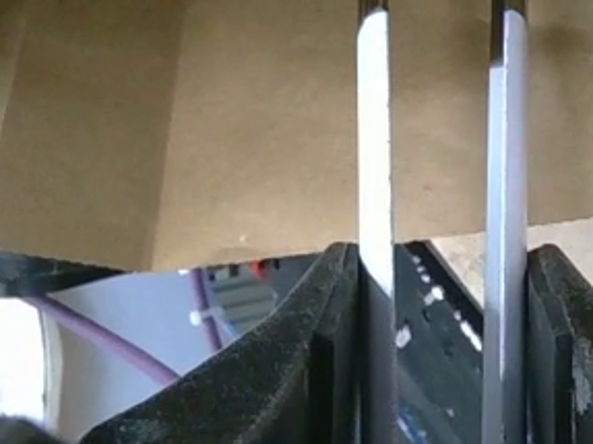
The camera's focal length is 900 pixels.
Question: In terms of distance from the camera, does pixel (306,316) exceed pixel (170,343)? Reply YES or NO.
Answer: NO

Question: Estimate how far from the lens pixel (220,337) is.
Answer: 512mm

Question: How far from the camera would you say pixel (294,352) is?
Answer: 98mm

